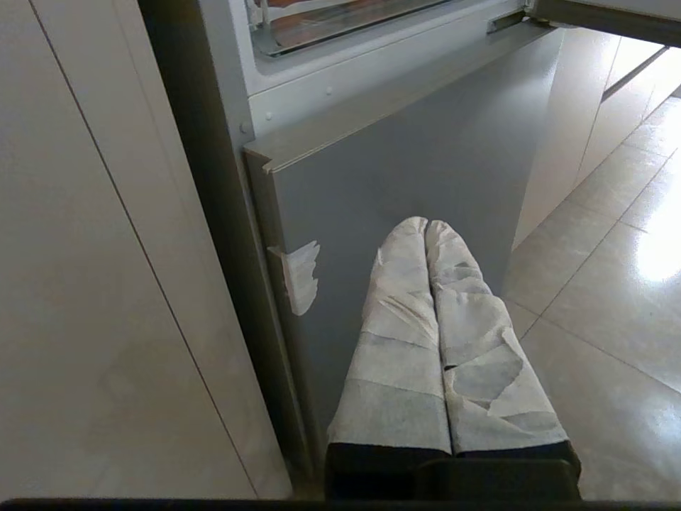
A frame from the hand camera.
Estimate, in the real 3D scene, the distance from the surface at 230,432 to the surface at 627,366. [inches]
43.2 inches
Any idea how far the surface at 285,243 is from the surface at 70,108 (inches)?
8.6 inches
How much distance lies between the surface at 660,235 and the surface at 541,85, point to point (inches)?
45.2 inches
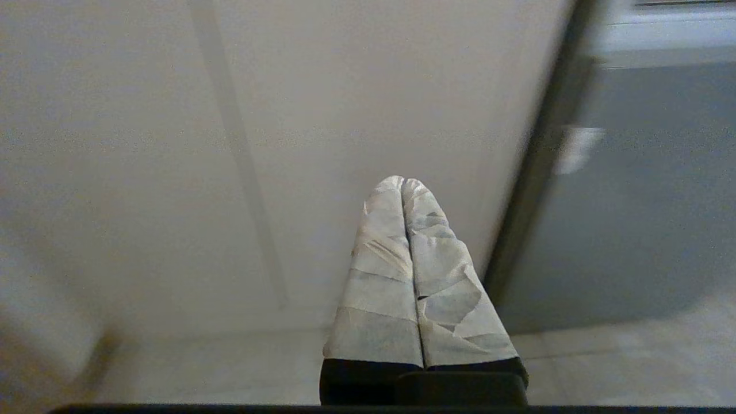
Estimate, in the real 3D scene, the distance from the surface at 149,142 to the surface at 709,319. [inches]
63.5 inches
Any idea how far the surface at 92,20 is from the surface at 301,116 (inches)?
12.2 inches
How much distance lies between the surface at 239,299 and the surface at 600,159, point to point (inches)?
35.4 inches
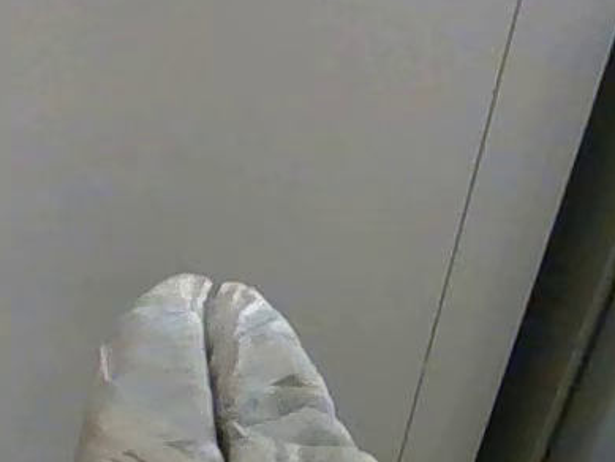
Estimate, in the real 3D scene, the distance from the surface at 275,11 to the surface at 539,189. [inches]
9.8 inches
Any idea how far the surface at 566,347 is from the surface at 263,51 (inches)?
13.9 inches
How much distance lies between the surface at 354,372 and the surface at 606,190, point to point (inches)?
8.8 inches
